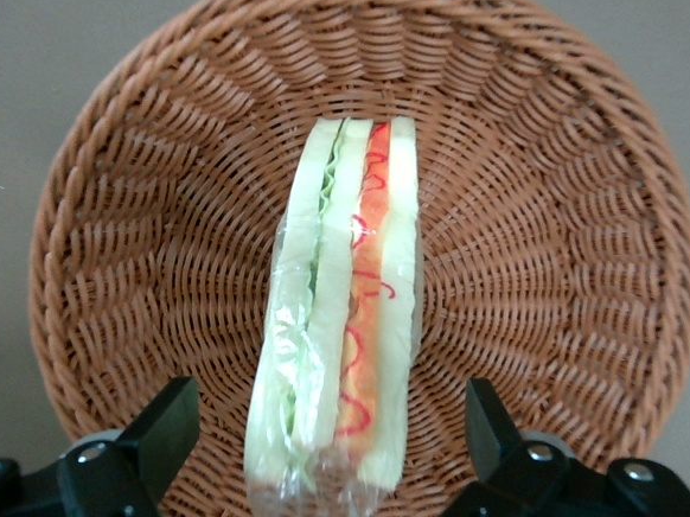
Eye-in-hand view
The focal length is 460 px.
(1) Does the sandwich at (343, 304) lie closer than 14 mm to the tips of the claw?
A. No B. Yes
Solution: A. No
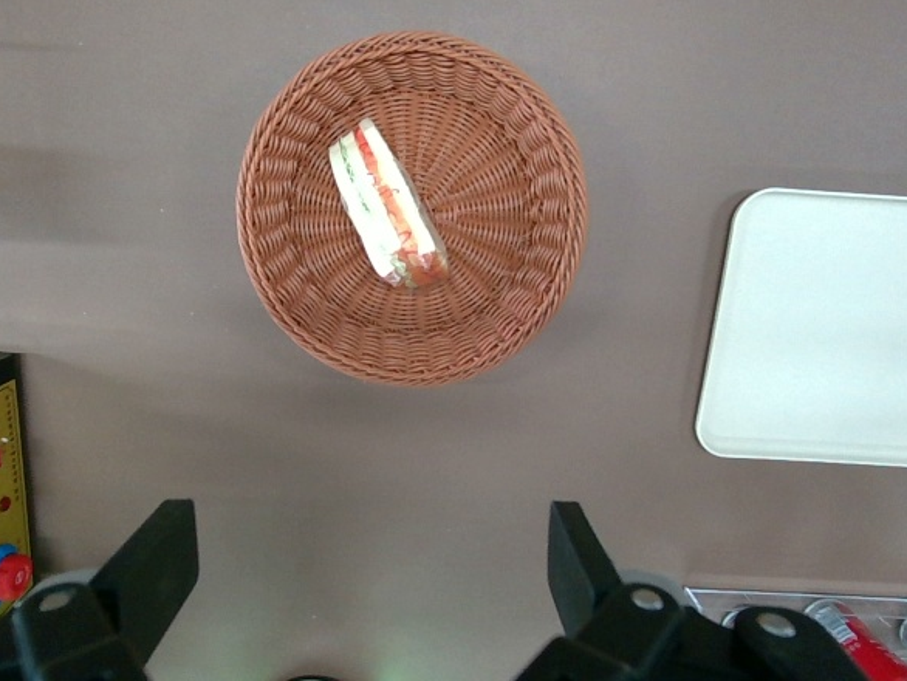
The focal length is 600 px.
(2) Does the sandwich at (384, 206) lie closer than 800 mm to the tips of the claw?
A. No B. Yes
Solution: B. Yes
